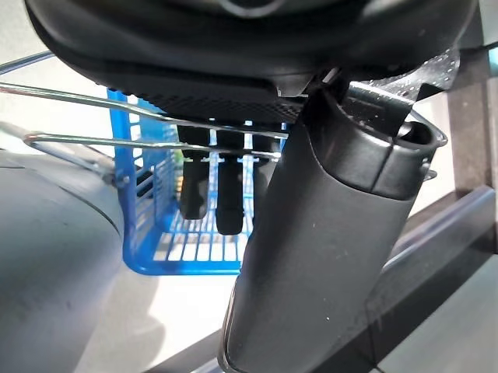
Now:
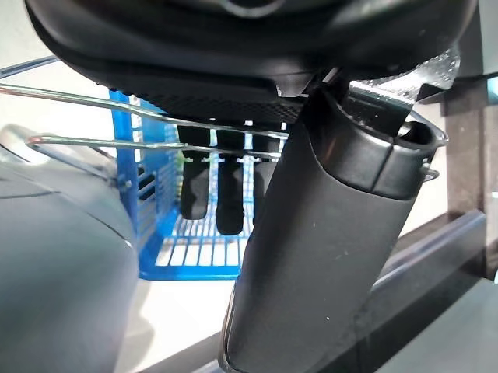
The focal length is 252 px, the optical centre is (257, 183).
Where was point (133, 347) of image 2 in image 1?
[145, 344]
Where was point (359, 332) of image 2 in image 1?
[371, 316]
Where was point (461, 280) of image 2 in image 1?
[472, 258]
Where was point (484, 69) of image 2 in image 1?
[484, 40]
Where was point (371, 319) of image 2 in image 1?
[382, 302]
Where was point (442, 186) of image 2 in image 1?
[448, 164]
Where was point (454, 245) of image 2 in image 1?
[462, 223]
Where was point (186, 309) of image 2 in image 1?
[195, 303]
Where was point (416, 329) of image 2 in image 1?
[429, 310]
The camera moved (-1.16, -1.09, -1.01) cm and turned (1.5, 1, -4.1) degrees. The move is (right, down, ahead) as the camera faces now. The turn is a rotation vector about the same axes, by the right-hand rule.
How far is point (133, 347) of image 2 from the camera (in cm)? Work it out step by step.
Match in image 1: (145, 344)
Lens distortion: small
With the camera's turn undone = (145, 344) rotated by (-1.5, -1, 4.1) degrees = (126, 346)
Disparity in x = 126 − 133 = -7 px, too small to triangulate
Estimated depth ≈ 63.2 cm
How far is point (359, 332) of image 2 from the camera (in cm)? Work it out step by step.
Match in image 1: (371, 316)
Lens distortion: small
With the camera's turn undone = (371, 316) rotated by (-1.5, -1, 4.1) degrees = (357, 331)
Disparity in x = 357 − 359 = -2 px, too small to triangulate
Estimated depth ≈ 78.8 cm
